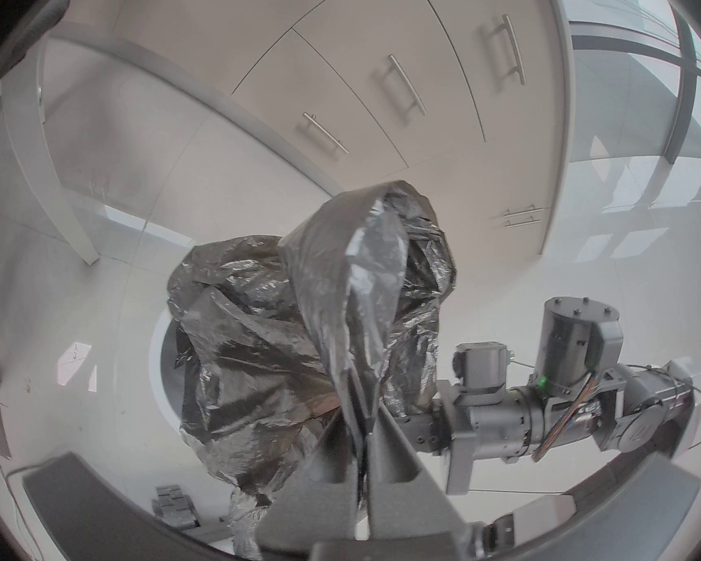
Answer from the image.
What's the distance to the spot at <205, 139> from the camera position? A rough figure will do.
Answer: 43 cm
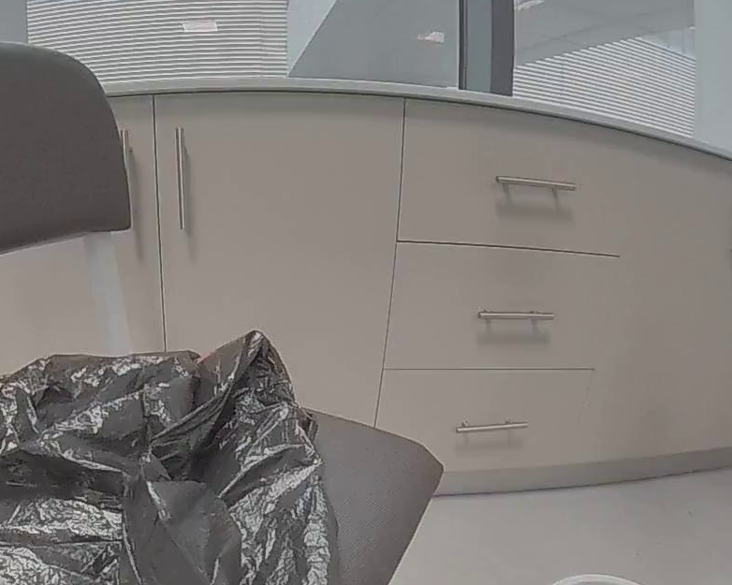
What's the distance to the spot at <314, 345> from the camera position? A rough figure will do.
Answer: 82 cm
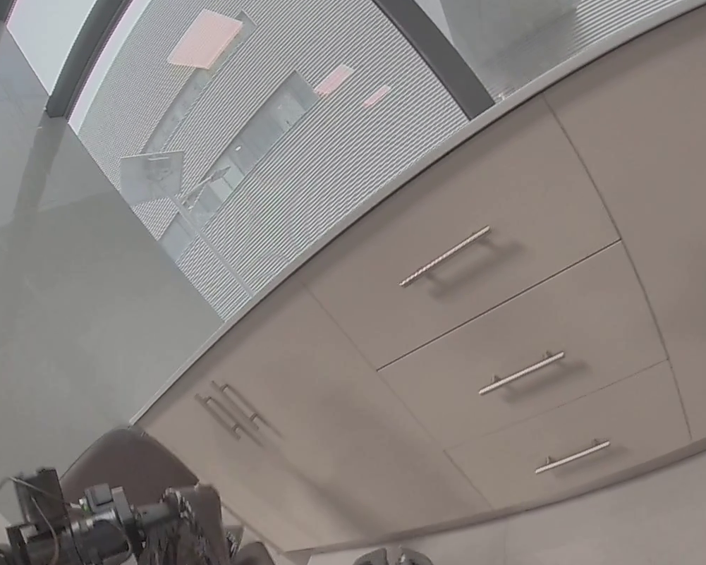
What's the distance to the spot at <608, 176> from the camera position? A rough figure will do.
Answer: 41 cm
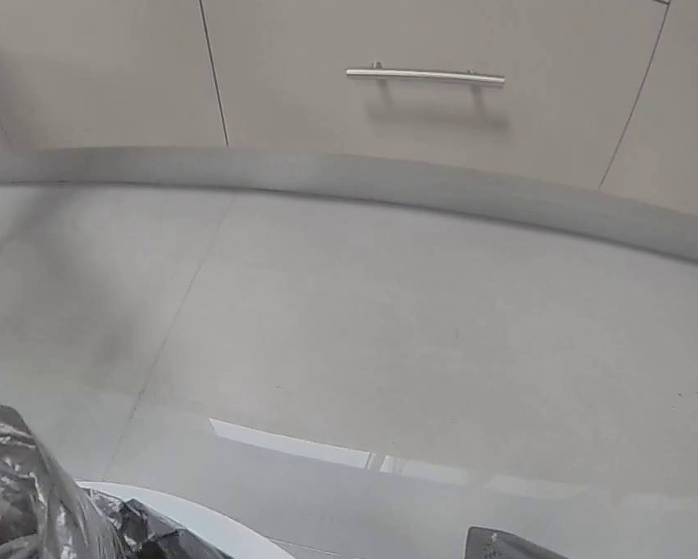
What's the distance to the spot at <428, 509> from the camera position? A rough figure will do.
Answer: 35 cm
